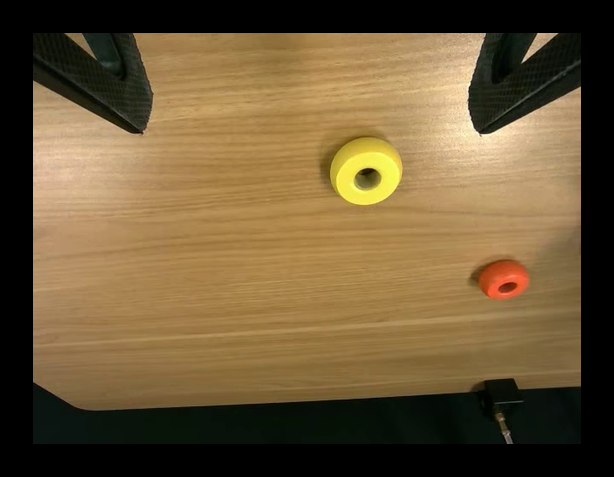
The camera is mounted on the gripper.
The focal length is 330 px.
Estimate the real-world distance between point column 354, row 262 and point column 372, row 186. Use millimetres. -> 105 mm.
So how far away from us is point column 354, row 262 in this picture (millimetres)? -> 315 mm.
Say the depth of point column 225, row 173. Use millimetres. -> 243 mm.
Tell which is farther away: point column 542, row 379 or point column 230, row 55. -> Point column 542, row 379.
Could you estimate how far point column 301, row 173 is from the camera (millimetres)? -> 245 mm.
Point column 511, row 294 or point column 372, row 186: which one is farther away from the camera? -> Point column 511, row 294.
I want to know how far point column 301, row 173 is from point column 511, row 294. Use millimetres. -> 241 mm.
